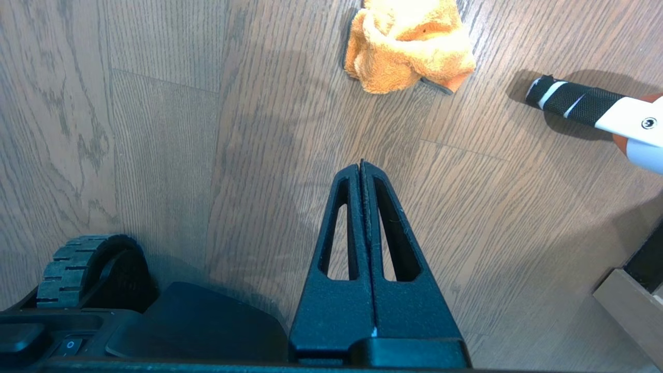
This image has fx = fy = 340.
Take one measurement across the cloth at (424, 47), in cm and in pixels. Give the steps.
Physical size ≈ 12.9 cm
Opposite edges: (347, 47), (472, 47)
Size in pixels = 472 - 347 = 125 px
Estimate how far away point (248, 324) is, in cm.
46.1
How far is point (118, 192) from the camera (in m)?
0.476
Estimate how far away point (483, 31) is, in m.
0.364
